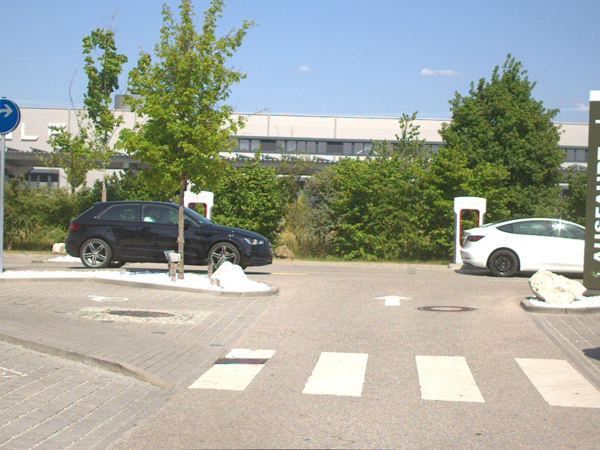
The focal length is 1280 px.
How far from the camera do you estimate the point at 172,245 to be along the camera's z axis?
25585 millimetres

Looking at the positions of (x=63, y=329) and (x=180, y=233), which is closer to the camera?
(x=63, y=329)

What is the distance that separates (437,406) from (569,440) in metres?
1.58

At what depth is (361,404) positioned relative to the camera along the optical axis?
10.1m

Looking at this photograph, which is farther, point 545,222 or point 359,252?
point 359,252

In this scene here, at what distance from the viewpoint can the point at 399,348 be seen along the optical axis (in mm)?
13957

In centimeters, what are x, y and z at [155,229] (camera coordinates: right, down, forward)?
(-290, 9, 2572)

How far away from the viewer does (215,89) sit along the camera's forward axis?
70.3 feet

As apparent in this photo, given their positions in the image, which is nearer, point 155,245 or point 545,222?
point 155,245

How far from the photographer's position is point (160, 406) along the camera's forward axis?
10.0m

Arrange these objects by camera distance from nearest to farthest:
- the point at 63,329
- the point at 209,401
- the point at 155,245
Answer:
the point at 209,401, the point at 63,329, the point at 155,245

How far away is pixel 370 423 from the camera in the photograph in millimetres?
9321

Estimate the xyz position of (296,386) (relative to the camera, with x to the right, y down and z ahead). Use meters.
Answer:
(-0.03, 1.38, 11.07)

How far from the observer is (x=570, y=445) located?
843 cm

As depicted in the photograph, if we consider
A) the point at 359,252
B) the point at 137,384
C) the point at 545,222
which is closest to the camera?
the point at 137,384

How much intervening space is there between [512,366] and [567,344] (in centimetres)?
207

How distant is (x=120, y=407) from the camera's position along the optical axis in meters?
9.98

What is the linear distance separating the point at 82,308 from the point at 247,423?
334 inches

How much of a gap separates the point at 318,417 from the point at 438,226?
26064 millimetres

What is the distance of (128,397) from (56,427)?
1565 mm

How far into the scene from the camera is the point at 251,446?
8.27 m

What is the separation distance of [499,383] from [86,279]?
40.5 feet

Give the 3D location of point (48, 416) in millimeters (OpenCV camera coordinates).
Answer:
(-1843, 1392, 9378)
